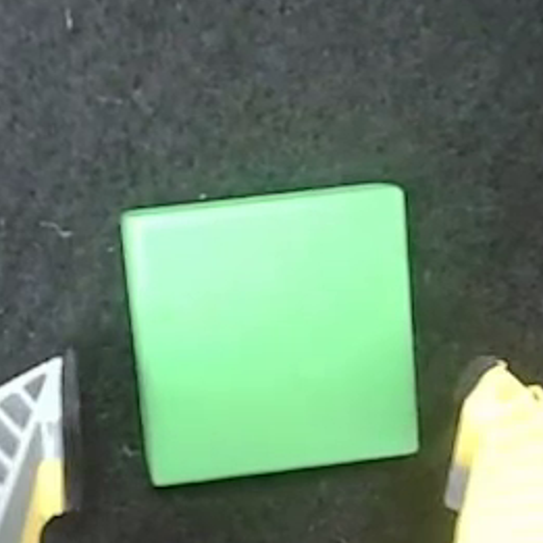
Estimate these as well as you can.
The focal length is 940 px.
[INFO] the green square grip opening: 3.8 cm
